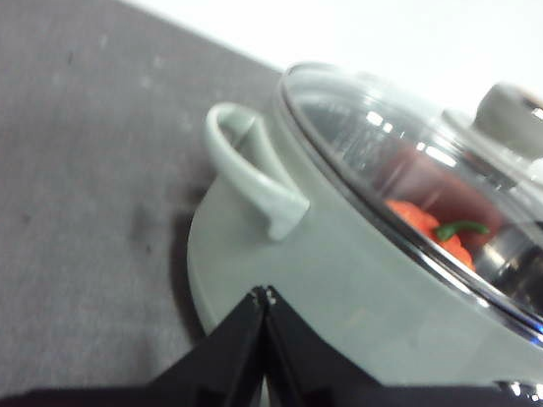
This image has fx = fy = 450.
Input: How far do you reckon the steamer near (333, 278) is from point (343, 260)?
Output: 1.0 cm
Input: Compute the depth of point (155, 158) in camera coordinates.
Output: 38.3 cm
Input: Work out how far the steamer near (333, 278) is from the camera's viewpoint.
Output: 18.8 cm
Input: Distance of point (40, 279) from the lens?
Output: 23.9 cm
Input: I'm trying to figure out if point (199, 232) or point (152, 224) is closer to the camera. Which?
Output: point (199, 232)
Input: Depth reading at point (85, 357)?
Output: 22.0 cm
